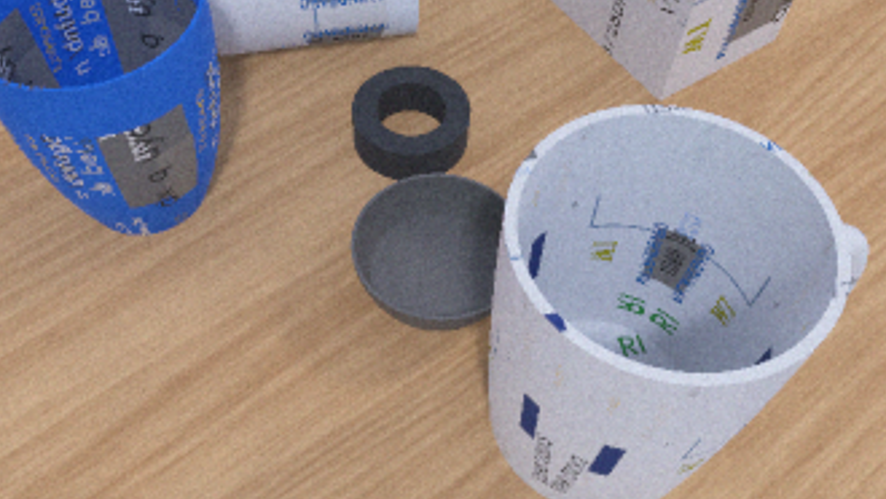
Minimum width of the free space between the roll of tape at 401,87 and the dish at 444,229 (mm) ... 14
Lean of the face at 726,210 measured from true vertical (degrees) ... 2
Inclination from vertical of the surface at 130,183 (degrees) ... 9
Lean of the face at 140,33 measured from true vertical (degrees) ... 8
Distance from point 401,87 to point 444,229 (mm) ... 74
